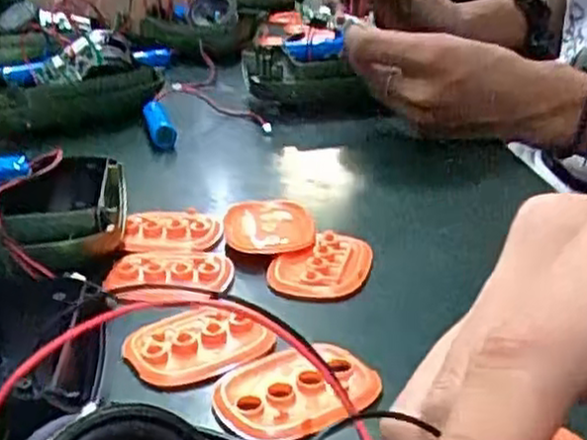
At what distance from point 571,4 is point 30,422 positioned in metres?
0.669

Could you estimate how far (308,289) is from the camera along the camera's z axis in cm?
35.9

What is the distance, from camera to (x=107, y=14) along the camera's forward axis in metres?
0.902

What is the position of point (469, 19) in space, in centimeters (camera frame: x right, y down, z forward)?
(18.7, -21.4, 82.4)

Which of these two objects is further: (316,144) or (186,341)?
(316,144)

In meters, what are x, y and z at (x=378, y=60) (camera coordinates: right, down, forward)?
(0.057, -0.107, 0.519)

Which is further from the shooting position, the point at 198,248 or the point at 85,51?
the point at 85,51

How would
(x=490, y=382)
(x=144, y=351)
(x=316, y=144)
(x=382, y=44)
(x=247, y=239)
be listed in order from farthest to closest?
(x=316, y=144), (x=382, y=44), (x=247, y=239), (x=144, y=351), (x=490, y=382)

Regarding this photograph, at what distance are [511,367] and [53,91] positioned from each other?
537mm

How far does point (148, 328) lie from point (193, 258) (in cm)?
6.8

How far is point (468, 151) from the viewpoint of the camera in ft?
1.843

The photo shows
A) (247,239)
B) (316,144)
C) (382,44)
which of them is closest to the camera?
(247,239)

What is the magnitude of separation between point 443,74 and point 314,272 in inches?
7.90

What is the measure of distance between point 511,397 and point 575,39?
69.9cm

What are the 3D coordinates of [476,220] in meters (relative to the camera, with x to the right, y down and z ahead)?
(0.131, 0.000, 0.553)

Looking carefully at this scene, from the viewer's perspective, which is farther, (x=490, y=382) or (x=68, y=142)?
(x=68, y=142)

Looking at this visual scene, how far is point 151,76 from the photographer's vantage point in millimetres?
627

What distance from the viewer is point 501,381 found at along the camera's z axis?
0.126m

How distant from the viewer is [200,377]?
30.1 cm

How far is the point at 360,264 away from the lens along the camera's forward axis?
37.9 cm

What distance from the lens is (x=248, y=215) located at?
417mm

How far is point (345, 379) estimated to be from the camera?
0.297 metres

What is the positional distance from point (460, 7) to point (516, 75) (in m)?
0.313
